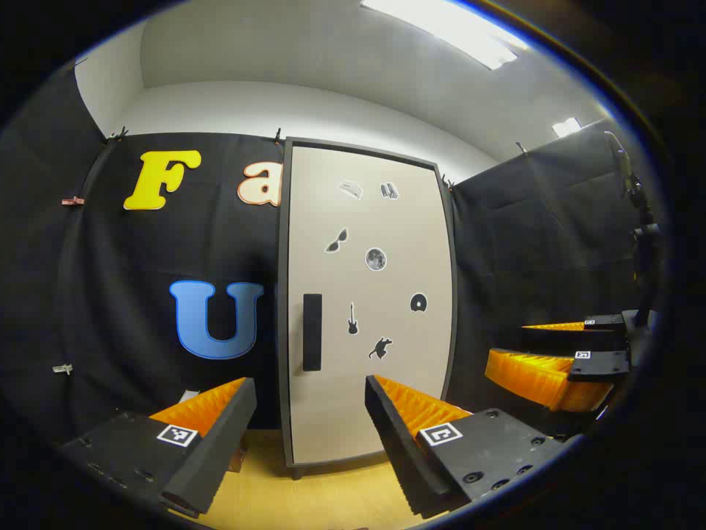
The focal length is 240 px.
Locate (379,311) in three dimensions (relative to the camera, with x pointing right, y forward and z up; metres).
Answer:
(0.052, 0.428, -0.096)

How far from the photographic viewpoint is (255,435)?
58.0 cm

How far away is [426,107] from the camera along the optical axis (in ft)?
5.867

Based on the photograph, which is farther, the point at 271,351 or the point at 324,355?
the point at 271,351

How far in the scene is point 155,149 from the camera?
62.9 cm

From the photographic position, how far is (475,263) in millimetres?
1198

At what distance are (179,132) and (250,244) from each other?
2.557ft

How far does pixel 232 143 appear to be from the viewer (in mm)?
819

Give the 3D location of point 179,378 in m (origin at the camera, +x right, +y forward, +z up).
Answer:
(-0.590, 0.567, -0.464)

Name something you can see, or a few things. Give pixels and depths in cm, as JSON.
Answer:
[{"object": "black vertical handle", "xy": [312, 332], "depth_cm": 35.5}, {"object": "tall beige cabinet", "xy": [369, 309], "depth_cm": 42.2}]

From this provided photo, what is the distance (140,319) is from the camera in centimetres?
54.0

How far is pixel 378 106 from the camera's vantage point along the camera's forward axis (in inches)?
65.04

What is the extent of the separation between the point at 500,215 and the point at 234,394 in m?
1.381

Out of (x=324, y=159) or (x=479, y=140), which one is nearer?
(x=324, y=159)

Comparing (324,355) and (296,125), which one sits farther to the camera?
(296,125)

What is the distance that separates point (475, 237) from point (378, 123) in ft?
3.962

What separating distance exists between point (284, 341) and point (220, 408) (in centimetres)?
28.6

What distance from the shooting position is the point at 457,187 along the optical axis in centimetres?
140.5
